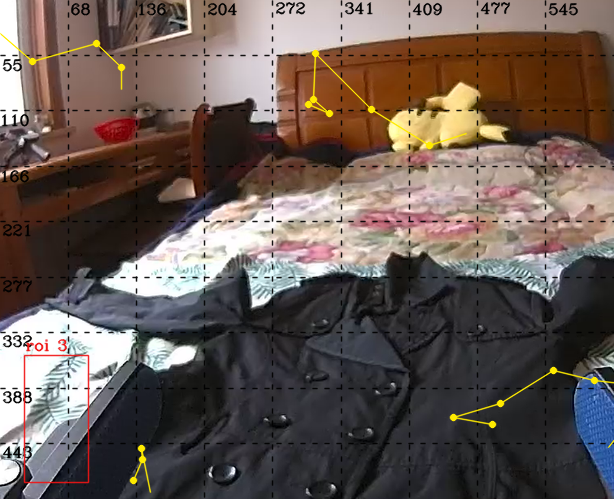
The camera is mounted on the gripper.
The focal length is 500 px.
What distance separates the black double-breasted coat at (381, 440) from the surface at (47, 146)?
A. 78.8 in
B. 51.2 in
A
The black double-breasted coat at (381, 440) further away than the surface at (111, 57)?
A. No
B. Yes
A
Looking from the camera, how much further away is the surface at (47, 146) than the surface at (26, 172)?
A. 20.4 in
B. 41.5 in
A
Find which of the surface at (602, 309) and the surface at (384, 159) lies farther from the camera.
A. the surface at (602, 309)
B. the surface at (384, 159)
B
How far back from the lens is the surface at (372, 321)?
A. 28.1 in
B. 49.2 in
A
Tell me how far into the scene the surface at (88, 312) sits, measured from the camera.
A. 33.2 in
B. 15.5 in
A
